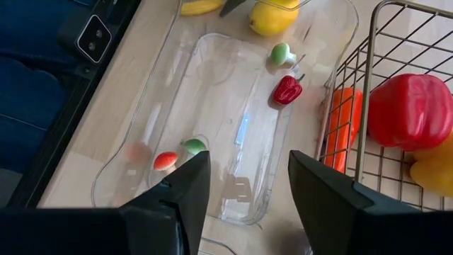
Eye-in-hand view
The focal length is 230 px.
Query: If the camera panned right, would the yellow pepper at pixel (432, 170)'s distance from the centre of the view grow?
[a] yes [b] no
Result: b
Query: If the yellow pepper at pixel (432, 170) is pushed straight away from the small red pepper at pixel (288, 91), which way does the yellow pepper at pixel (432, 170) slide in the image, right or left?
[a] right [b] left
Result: a
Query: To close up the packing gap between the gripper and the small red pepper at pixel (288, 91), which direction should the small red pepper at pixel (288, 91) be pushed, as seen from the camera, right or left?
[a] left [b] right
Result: a
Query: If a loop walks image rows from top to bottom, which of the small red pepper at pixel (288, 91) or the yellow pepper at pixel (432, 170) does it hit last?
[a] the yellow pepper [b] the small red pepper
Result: a
